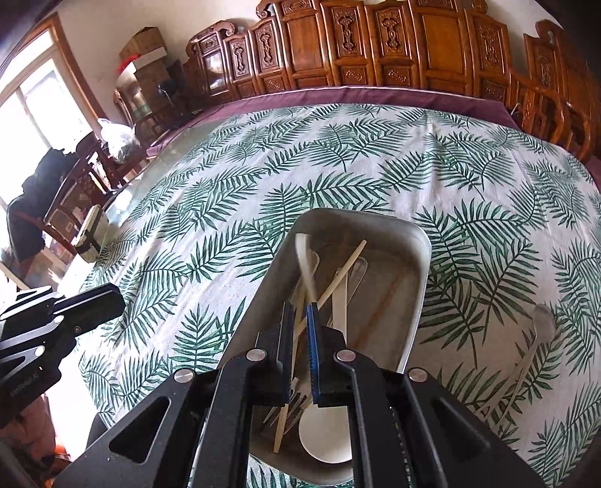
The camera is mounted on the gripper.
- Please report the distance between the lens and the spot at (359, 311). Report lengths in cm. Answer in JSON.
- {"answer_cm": 19.8}
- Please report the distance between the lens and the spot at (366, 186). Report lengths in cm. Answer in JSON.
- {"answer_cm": 29.0}
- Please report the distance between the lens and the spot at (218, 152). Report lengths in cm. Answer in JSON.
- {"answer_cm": 49.0}
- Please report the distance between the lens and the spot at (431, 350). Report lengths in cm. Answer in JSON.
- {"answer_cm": 16.1}
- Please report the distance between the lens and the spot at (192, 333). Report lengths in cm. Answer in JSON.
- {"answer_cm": 23.1}
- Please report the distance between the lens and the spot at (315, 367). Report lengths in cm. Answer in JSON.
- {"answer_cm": 7.6}
